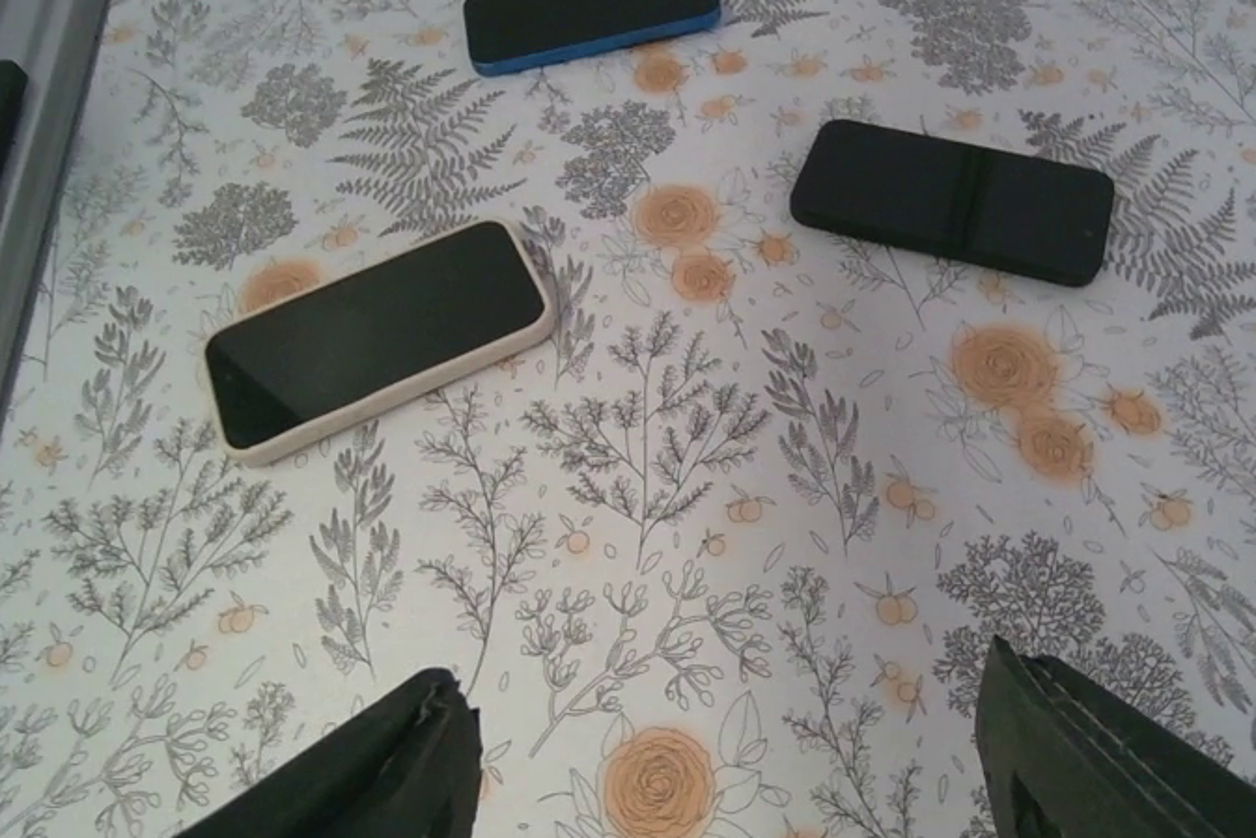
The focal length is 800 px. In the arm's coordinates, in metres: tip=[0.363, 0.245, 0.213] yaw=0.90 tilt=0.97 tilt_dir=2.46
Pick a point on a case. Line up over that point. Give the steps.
Case: pixel (445, 374)
Going straight down, the gripper lands at: (740, 824)
Offset right in the picture ~ -0.129 m
Offset up in the picture ~ 0.174 m
Picture right, in the arm's axes = (cos(yaw), sin(yaw)) = (cos(0.90), sin(0.90)) = (0.622, 0.783)
Picture up, in the arm's axes = (-sin(yaw), cos(yaw)) = (-0.783, 0.622)
Move = offset right * picture right + offset up * picture up = -0.129 * (0.622, 0.783) + 0.174 * (-0.783, 0.622) = (-0.216, 0.007) m
Goal = tip + move = (0.363, 0.245) + (-0.216, 0.007) = (0.147, 0.252) m
Distance to move = sqrt((-0.216)**2 + 0.007**2) = 0.216 m
Lined up to begin with (within 0.02 m)? 0.216 >= 0.02, so no
